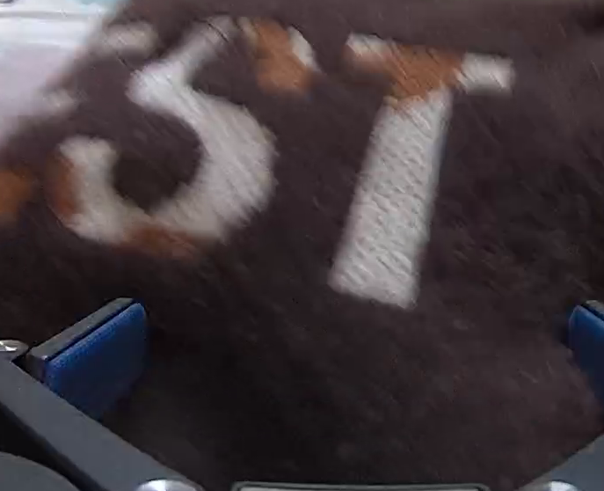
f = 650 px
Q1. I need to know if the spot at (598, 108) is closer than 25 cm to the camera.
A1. Yes.

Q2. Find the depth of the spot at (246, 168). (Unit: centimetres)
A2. Roughly 18 cm.

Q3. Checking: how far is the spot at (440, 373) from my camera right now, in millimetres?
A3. Maybe 134 mm.

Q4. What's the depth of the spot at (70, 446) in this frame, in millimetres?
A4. Estimated at 70 mm.

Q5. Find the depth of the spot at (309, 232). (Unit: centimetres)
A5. Estimated at 16 cm.

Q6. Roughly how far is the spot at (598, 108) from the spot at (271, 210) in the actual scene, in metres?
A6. They're about 0.10 m apart.

